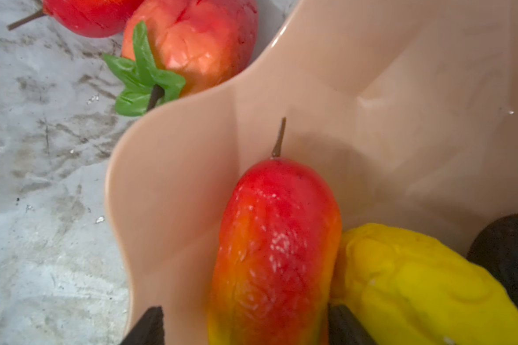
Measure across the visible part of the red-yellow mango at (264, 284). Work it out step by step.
Physical size ≈ 3.7 cm
Edges: (213, 275), (329, 296)
Size in pixels = √((329 − 213)² + (296 − 275)²) = 118 px
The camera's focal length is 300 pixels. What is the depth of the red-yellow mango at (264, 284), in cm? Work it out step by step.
Depth = focal length × physical size / size in pixels = 300 × 3.7 / 118 = 9.4 cm
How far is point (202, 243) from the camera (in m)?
0.113
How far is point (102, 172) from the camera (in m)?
0.155
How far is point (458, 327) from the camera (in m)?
0.085
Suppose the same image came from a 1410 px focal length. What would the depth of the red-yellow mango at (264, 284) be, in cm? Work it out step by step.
Depth = focal length × physical size / size in pixels = 1410 × 3.7 / 118 = 44.2 cm
